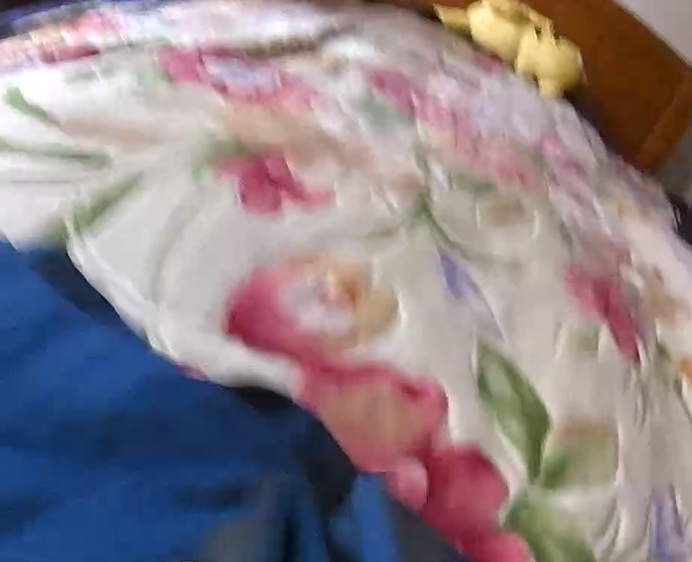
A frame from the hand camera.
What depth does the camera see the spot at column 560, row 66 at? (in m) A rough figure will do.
1.13
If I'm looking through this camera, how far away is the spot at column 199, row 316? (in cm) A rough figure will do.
24
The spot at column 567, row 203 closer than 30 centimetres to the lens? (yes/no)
No
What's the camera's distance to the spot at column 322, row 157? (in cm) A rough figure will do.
43
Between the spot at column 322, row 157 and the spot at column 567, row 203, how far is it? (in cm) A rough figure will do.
44
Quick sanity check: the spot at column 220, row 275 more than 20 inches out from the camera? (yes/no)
No
